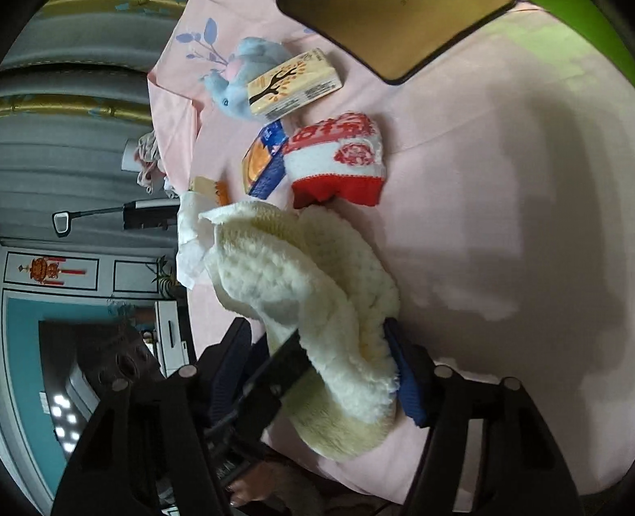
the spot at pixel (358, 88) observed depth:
0.148 metres
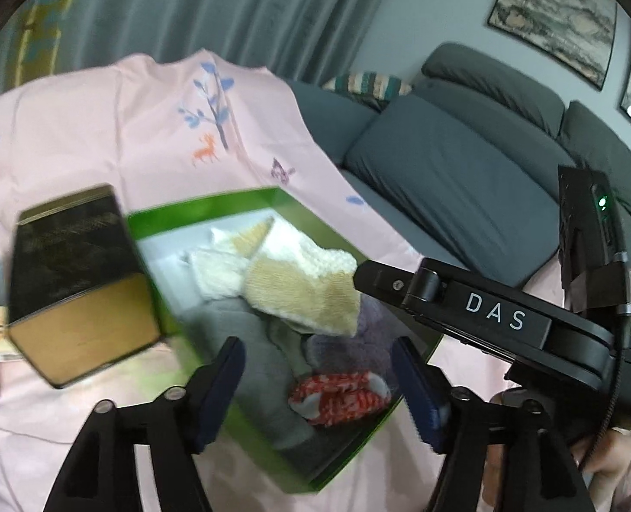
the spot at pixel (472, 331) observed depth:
0.071 metres
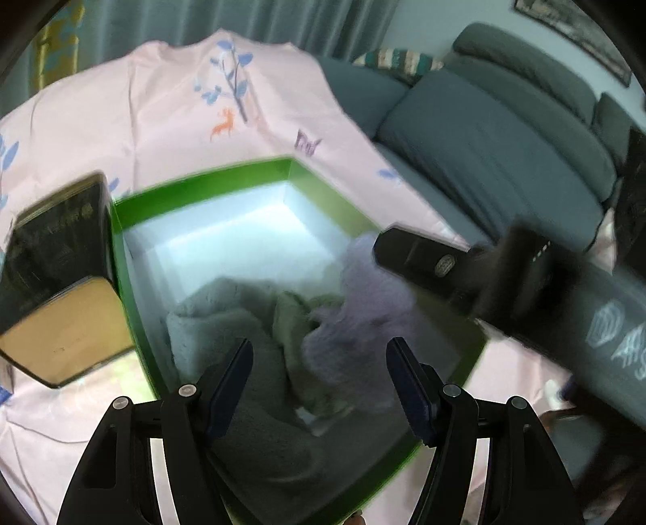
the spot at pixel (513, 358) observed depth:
0.255 metres
